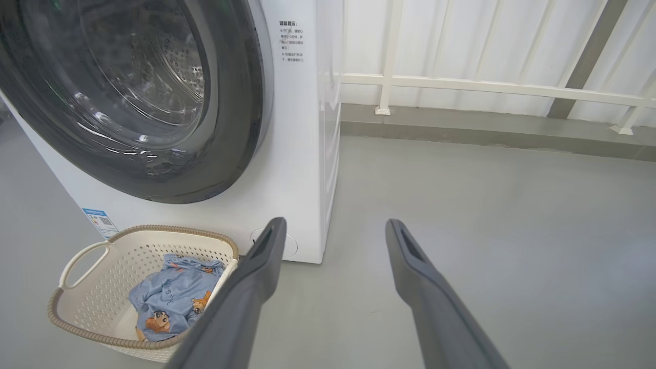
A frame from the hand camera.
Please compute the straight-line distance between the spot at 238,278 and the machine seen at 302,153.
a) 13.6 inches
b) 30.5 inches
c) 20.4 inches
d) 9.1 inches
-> a
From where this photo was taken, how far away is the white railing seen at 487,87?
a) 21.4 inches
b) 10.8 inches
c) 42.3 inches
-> c
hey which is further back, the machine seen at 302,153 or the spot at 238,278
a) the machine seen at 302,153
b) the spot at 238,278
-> a
